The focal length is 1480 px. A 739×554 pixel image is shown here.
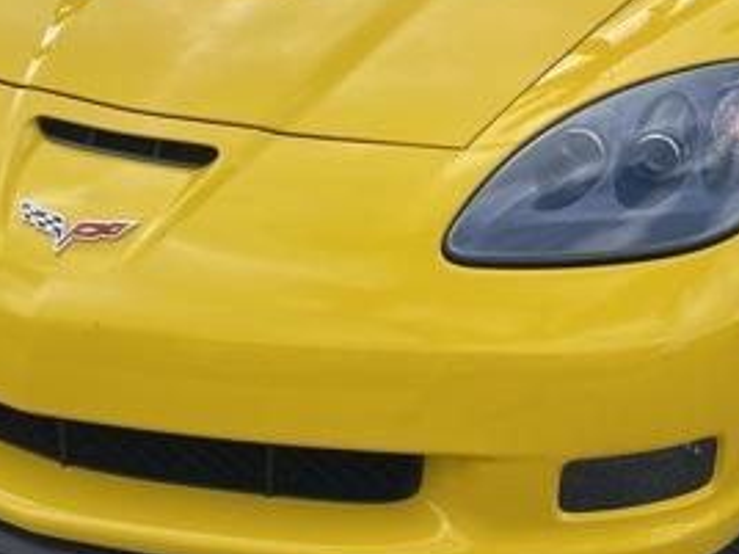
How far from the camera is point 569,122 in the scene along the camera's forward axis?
1.98m

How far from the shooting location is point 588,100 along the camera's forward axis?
2.00 m

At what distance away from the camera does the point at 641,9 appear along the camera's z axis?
2.17 meters

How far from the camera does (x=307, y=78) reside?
2059 millimetres

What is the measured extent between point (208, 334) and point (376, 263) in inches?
8.8

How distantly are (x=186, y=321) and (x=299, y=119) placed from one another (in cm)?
35

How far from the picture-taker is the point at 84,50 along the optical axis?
84.5 inches

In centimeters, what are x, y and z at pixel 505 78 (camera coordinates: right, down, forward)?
(19, -28, 205)

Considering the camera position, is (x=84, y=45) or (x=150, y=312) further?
(x=84, y=45)

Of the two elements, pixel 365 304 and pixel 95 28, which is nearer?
pixel 365 304

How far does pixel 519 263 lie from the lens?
6.05ft

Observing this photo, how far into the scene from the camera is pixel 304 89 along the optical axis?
6.70ft

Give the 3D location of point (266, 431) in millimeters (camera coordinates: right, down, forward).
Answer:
(-125, 185, 1821)

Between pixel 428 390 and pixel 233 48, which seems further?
pixel 233 48

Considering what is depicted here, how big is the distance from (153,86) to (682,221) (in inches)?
29.5

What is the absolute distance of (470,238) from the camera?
1862 millimetres

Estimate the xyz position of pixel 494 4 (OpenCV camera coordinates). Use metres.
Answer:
(0.19, -0.41, 2.20)

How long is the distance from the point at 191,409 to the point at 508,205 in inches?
18.6

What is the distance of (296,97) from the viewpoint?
6.66 ft

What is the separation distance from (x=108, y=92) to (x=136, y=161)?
15cm

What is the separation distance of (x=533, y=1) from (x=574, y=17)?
77 mm
